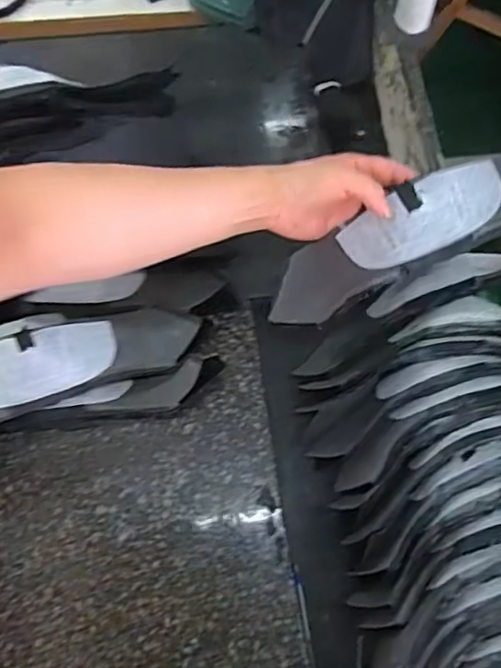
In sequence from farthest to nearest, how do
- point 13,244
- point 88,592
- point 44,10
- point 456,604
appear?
point 44,10, point 88,592, point 456,604, point 13,244

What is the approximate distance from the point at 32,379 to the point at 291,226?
0.862 feet

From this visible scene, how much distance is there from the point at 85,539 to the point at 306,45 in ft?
2.01

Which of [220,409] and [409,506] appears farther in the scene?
[220,409]

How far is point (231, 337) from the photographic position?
24.47 inches

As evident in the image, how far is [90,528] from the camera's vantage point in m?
0.56

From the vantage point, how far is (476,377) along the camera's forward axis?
492 millimetres

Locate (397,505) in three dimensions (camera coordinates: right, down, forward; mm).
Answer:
(132, 154, 514)

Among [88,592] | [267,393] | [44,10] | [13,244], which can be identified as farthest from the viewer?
[44,10]

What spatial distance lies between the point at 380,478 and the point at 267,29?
55.8 cm

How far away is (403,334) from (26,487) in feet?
1.26

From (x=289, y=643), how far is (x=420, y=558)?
0.15 meters

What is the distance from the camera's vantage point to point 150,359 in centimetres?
57.7

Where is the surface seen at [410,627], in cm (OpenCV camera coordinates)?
(13.8, 25.2, 48.9)

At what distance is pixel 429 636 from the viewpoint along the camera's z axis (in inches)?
18.72

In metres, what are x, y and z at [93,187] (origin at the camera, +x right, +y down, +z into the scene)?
(-0.102, -0.094, 0.396)

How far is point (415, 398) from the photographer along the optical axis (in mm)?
523

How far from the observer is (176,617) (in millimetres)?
534

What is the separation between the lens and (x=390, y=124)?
71.5 centimetres

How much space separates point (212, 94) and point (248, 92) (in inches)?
1.77

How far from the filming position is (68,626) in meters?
0.53

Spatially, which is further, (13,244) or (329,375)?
(329,375)
